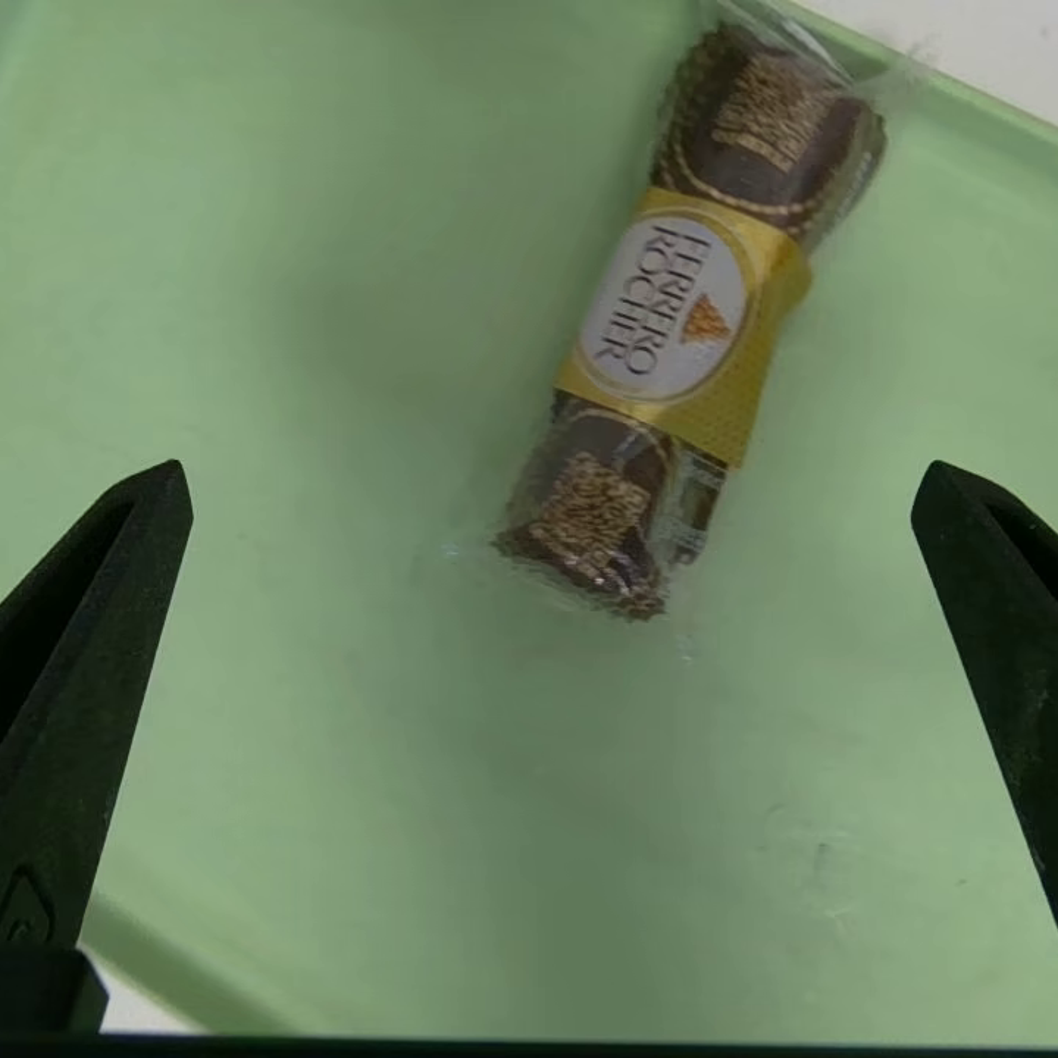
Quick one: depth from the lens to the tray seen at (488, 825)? Roughly 225 mm from the viewpoint.
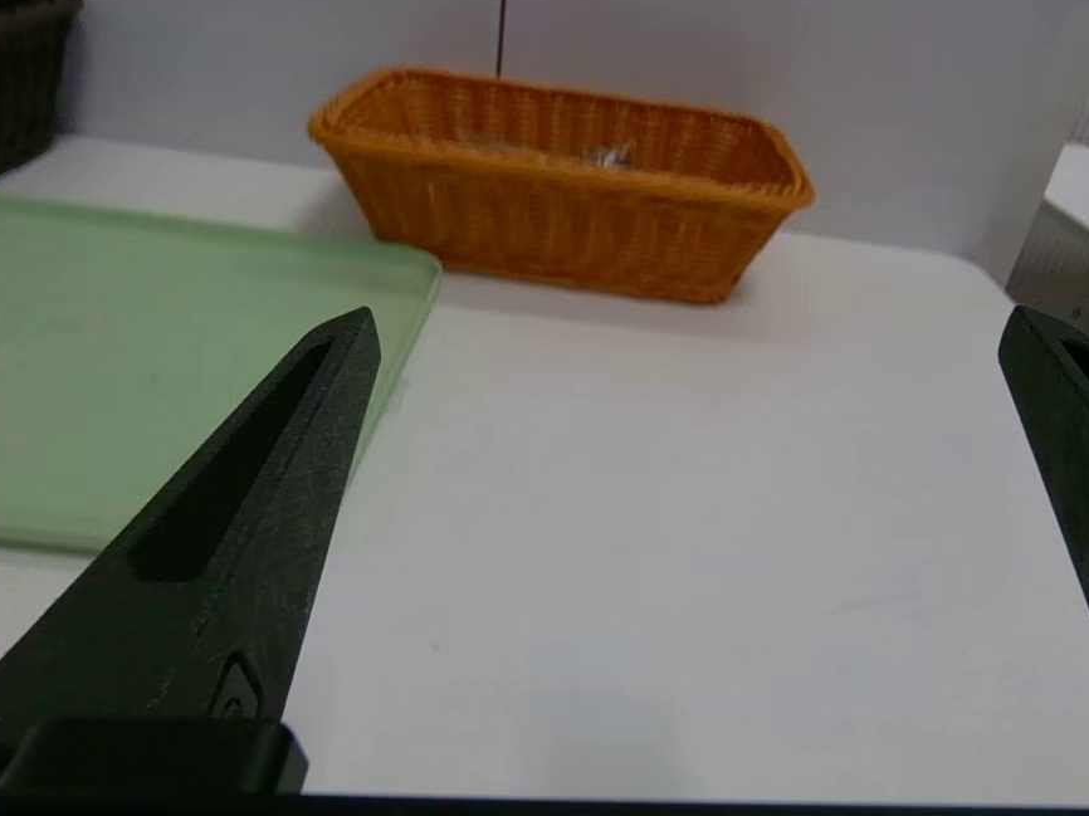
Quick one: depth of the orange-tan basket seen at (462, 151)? Roughly 442 mm from the viewpoint.
